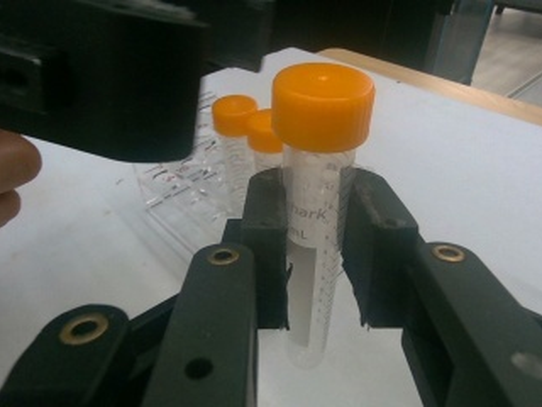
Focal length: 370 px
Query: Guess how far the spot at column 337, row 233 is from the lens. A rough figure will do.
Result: 8 cm
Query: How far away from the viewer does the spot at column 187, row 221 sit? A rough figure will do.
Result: 29 cm
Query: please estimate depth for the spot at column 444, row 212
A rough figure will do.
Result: 28 cm
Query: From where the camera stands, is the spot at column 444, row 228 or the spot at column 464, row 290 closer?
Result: the spot at column 464, row 290
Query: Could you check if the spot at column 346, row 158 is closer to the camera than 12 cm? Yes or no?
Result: yes
